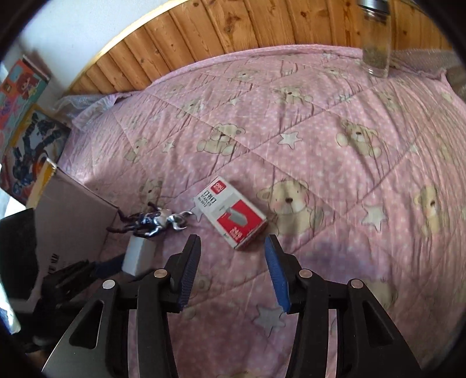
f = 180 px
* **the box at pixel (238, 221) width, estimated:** 0.037 metres
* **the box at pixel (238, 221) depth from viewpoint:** 0.150 metres
